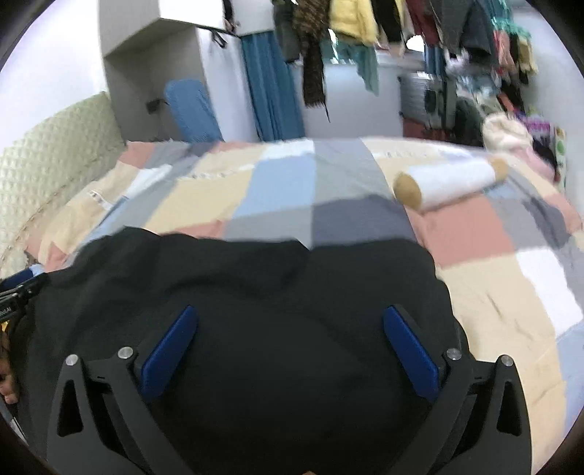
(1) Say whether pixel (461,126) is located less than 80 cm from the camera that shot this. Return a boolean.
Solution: False
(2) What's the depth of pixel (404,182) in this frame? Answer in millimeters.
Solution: The depth is 346 mm.
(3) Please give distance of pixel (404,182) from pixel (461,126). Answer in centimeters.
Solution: About 155.7 cm apart.
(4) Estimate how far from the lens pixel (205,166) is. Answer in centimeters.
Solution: Looks like 67.5 cm.
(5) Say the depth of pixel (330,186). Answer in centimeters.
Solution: Its depth is about 46.8 cm.
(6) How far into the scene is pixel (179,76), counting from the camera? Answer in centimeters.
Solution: That's 100.5 cm.
